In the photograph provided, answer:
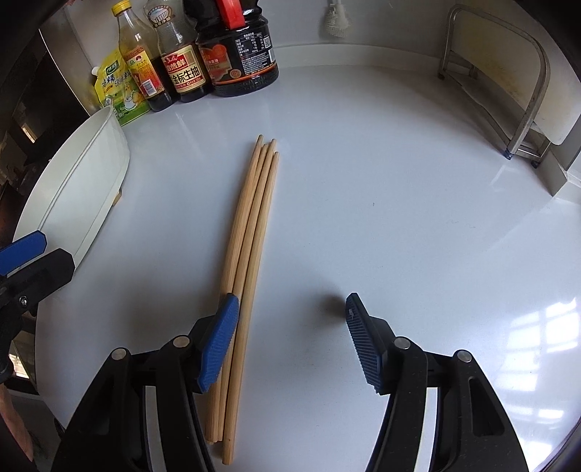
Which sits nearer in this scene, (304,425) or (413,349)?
(413,349)

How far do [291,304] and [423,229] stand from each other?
4.11 inches

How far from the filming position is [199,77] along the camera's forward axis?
24.2cm

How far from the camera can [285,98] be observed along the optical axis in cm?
23.0

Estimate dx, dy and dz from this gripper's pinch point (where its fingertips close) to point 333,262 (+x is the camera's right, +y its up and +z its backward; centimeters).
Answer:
(2.5, 2.7, -0.8)

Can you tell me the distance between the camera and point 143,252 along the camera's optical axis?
0.161 metres

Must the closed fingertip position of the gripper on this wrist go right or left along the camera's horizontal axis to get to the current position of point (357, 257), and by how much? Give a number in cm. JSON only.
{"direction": "right", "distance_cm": 4.0}

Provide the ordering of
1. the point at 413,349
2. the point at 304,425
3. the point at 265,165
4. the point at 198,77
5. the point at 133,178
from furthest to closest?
the point at 198,77 → the point at 133,178 → the point at 265,165 → the point at 304,425 → the point at 413,349

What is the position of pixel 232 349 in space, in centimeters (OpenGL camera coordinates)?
(-3.5, -6.0, -11.9)

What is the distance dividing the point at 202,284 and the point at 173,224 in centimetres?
6.4

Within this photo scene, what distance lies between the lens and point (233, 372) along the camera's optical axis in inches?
4.42

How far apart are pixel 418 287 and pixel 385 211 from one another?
0.188 ft

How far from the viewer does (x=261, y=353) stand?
11.9 centimetres

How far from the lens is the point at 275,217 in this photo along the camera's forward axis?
0.157m

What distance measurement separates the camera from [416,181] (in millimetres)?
155

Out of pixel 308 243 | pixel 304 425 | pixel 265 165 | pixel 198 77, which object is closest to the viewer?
pixel 304 425

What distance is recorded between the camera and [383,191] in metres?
0.155

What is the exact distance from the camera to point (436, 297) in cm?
11.8

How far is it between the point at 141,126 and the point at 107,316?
1.059ft

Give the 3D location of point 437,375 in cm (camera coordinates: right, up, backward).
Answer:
(5.4, -4.8, -6.0)

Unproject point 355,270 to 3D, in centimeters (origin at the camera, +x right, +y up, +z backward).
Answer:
(3.9, -1.4, -13.3)

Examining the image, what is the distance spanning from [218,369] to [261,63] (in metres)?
0.325

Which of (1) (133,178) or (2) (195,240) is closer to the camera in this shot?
(2) (195,240)

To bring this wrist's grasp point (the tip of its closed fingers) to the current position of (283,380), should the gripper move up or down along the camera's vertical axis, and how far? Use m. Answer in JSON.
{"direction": "down", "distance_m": 0.039}

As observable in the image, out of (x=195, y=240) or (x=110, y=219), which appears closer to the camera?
(x=195, y=240)

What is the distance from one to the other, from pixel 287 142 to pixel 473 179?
18.1 cm

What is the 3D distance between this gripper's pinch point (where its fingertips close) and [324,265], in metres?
0.033
